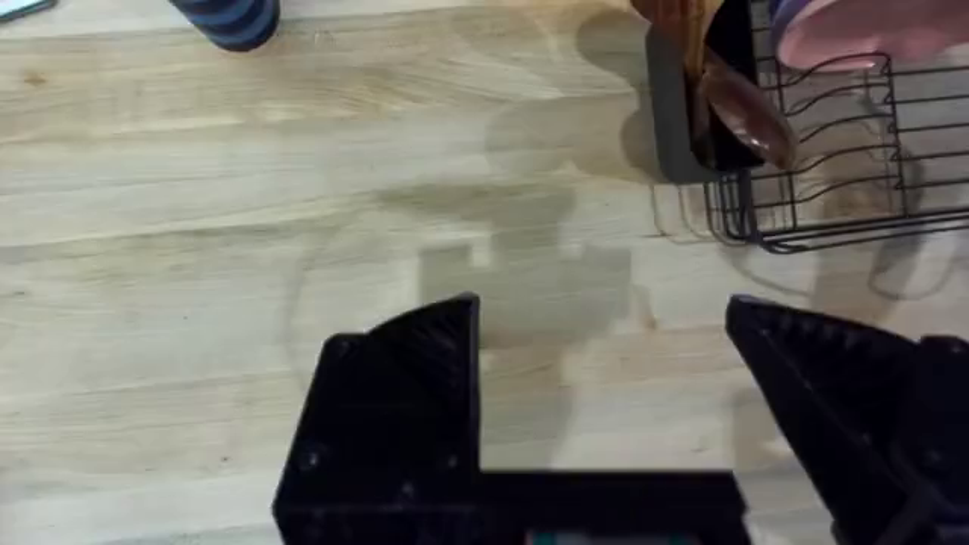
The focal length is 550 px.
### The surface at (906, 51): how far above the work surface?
4.9 cm

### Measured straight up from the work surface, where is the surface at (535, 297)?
0.0 cm

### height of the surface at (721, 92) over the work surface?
22.2 cm

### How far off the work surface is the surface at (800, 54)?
5.2 cm

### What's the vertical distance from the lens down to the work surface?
52.4 cm

